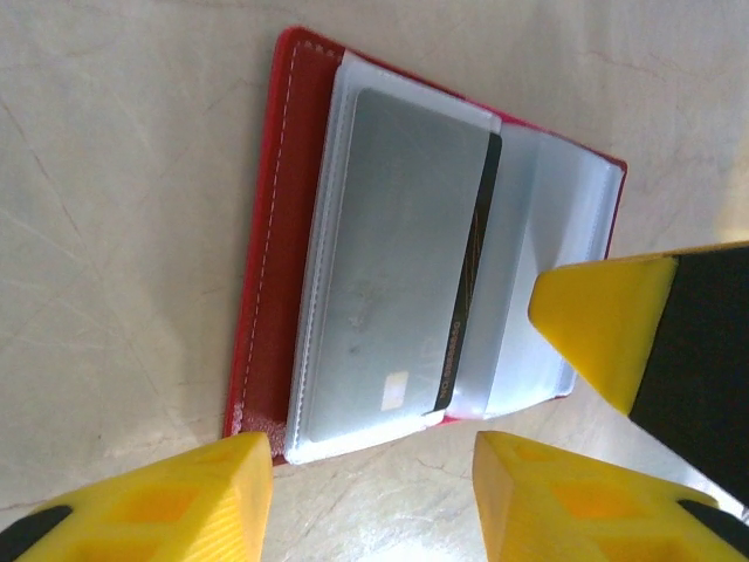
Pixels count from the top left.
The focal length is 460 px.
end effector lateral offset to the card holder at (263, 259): 24mm to the left
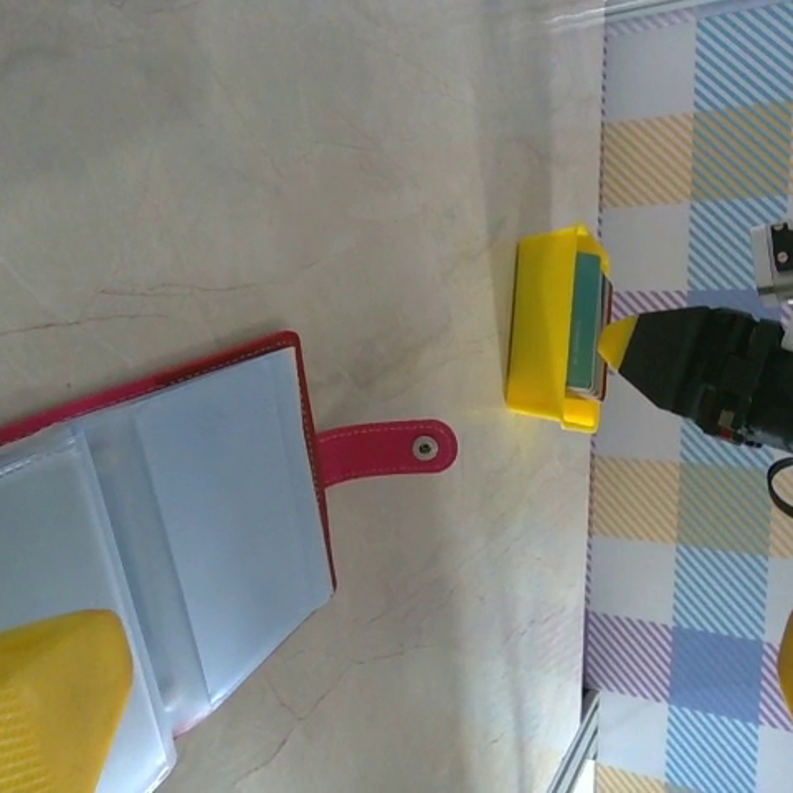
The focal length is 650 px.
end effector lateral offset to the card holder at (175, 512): 73mm to the left
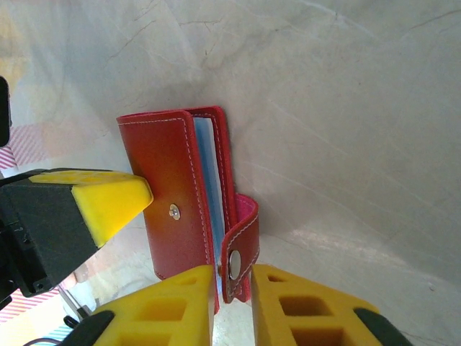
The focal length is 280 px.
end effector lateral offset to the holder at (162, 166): 34mm to the left
